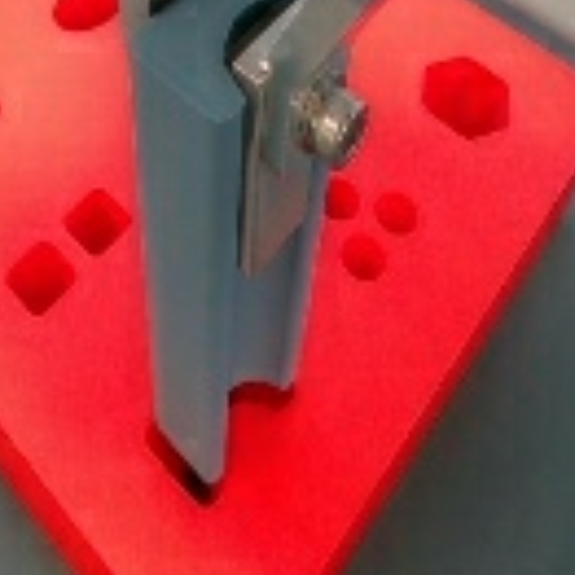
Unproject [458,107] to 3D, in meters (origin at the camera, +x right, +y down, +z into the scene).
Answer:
(0.069, -0.055, 0.297)

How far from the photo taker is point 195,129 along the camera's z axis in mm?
116

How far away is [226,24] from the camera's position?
12.3 centimetres

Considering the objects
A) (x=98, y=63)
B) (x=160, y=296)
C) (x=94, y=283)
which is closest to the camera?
(x=160, y=296)

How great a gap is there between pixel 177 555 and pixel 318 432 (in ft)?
0.160

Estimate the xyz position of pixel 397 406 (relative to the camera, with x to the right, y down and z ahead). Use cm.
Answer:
(3.2, 2.6, 20.7)

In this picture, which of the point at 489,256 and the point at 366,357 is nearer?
the point at 366,357

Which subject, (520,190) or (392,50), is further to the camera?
(392,50)

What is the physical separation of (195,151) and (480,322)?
0.137m

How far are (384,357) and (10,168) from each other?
13.5cm

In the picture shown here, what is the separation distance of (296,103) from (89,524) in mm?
108

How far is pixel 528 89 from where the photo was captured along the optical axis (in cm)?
28.0

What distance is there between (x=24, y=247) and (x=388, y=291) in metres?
0.119

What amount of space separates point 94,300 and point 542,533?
165 millimetres

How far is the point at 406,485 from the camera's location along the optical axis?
0.820ft

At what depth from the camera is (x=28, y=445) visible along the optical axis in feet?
0.607

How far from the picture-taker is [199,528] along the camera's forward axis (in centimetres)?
18.1

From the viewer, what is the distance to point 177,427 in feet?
0.593

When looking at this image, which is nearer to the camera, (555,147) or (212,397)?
(212,397)

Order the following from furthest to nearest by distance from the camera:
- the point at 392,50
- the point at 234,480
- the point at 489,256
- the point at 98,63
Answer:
1. the point at 392,50
2. the point at 98,63
3. the point at 489,256
4. the point at 234,480

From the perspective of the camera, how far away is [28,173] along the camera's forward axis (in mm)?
232

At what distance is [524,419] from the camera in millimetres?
269

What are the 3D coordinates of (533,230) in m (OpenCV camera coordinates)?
(0.082, -0.014, 0.246)
